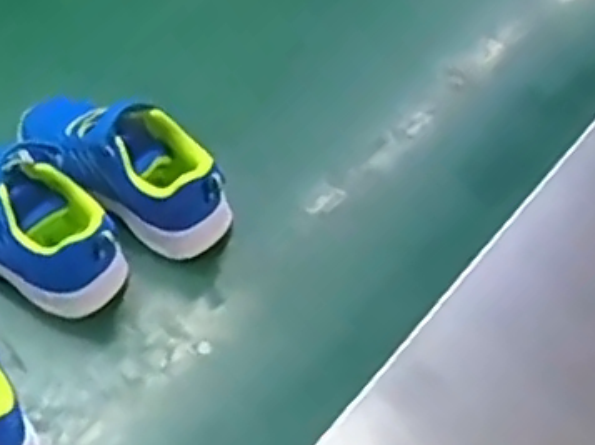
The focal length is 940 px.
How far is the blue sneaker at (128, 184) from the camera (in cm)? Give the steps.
Opposite edges: (49, 98), (218, 241)
Actual size across the view ≈ 15.0 cm
Size in the image = √((218 − 49)² + (241 − 98)²) = 221 px
Distance = focal length × actual size / size in the image = 940 × 15.0 / 221 = 63.8 cm
